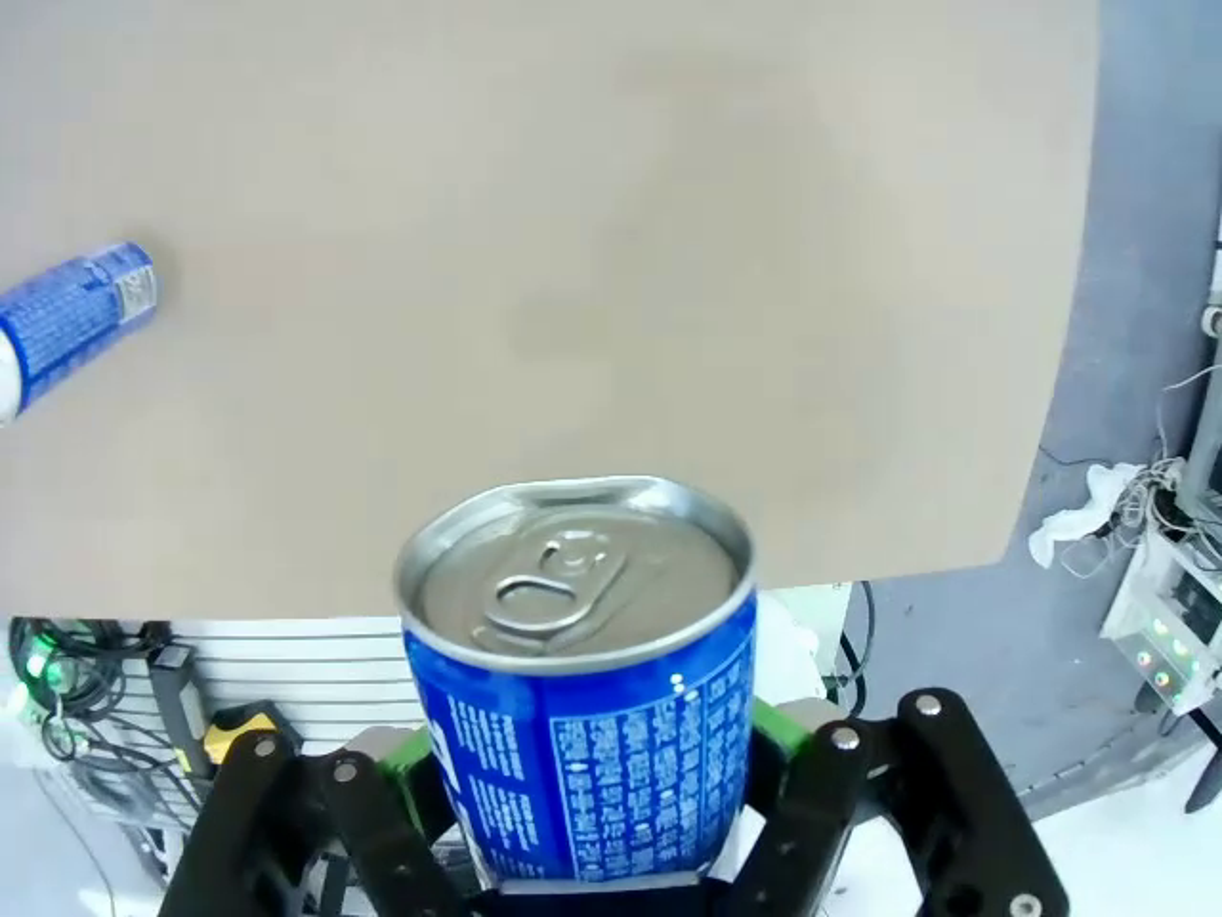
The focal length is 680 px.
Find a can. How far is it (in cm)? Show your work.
Pixel: (579, 612)
Edge pixels: (419, 693), (750, 668)
Apparent size = √((750 - 419)² + (693 - 668)²) = 332 px
True size ≈ 4.5 cm
Depth = focal length × true size / apparent size = 680 × 4.5 / 332 = 9.2 cm
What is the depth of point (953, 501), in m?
0.438
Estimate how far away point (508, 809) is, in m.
0.085
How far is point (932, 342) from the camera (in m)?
0.378
